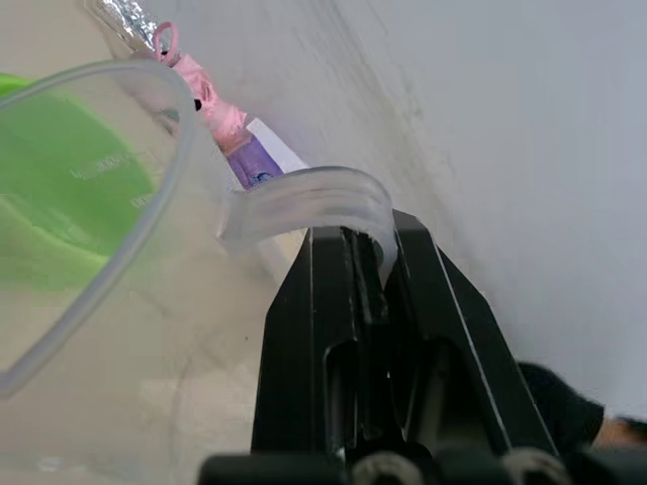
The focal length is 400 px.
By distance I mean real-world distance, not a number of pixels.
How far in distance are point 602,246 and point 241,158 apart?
2.398ft

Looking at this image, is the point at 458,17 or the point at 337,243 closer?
the point at 337,243

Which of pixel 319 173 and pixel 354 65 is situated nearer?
pixel 319 173

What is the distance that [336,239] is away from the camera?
71 mm

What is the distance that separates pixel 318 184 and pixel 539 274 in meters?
0.901

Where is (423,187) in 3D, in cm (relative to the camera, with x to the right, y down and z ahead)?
(20.0, -10.5, 79.8)

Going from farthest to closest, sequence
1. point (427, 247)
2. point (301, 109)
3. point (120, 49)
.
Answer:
point (301, 109), point (120, 49), point (427, 247)

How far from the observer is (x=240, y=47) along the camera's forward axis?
0.656 meters

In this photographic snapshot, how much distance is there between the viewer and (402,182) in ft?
2.595

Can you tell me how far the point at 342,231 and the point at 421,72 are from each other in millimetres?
677

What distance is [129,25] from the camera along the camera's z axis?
0.527 metres

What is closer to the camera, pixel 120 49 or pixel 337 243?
pixel 337 243

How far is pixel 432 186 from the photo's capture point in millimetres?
797

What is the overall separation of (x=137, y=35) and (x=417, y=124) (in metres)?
0.459

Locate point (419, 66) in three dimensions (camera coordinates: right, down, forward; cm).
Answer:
(16.1, -29.2, 66.3)

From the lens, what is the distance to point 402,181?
0.790 m

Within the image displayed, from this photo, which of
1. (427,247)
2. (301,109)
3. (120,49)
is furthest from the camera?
(301,109)

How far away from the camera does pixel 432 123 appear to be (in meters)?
0.699

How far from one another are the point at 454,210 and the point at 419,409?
77.7cm

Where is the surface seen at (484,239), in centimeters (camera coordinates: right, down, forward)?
(33.5, 0.1, 82.1)

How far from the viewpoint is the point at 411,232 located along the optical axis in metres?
0.073

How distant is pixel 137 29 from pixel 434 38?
44.7 cm

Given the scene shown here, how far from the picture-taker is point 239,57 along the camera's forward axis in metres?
0.663
